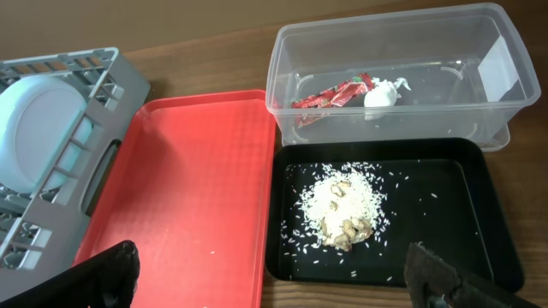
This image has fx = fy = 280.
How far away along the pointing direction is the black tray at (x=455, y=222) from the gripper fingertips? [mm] Approx. 207mm.
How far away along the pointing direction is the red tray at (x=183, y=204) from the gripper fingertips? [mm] Approx. 296mm.
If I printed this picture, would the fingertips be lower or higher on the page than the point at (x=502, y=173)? The fingertips are lower in the picture.
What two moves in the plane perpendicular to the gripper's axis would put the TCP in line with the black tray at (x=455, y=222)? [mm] The gripper should go 229mm right and 150mm down.
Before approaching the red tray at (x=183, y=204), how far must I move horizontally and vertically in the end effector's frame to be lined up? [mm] Move the gripper 142mm left and 186mm down.
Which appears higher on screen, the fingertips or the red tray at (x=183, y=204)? In the image, the red tray at (x=183, y=204) appears higher than the fingertips.
